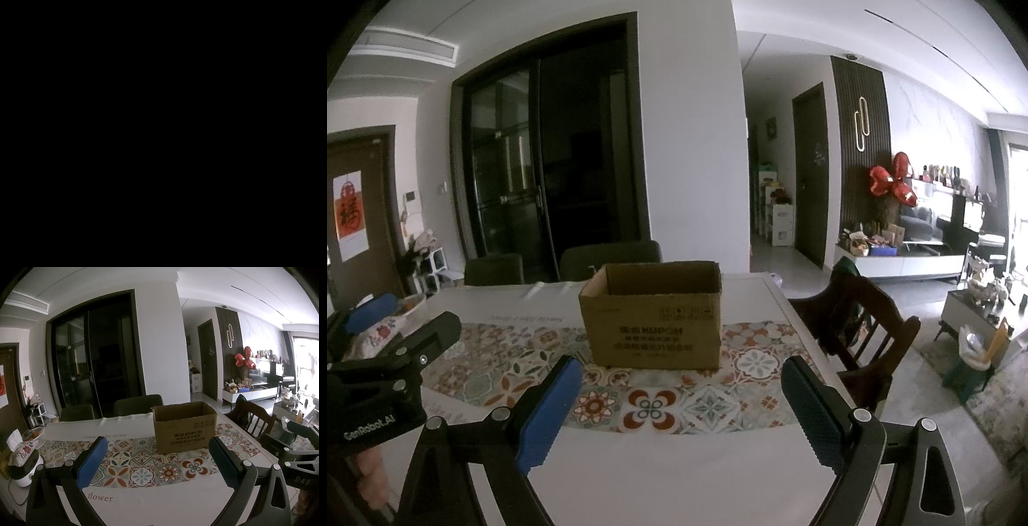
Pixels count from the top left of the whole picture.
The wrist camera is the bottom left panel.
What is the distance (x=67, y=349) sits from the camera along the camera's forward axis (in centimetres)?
135.4

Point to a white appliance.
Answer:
(28, 470)

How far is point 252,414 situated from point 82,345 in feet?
6.776

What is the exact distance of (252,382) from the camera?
2354 millimetres

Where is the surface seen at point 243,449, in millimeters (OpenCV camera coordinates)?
(347, 190, 382)

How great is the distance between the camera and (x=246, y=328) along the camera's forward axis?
6.640 ft

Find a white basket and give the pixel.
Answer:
(35,436)

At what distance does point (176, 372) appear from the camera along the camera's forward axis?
5.054 feet

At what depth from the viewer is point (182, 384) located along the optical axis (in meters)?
1.600

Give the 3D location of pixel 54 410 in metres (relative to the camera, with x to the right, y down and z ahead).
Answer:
(-1.723, 0.128, 1.504)

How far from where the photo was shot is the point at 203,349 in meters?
3.145

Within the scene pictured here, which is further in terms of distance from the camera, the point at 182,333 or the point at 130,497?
the point at 182,333

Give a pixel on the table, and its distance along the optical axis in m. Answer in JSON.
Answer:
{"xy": [159, 502], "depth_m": 0.253}

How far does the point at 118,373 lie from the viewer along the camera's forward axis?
63.48 inches

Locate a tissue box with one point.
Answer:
[21,449]

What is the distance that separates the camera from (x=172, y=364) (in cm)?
150.4

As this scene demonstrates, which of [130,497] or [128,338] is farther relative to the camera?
[128,338]

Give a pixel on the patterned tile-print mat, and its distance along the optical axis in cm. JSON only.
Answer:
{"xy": [139, 468], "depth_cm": 38.8}

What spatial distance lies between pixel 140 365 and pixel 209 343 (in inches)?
89.64

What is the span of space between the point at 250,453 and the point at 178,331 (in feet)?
4.973

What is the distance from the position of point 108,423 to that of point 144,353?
100.9 centimetres

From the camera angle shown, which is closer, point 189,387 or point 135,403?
point 135,403
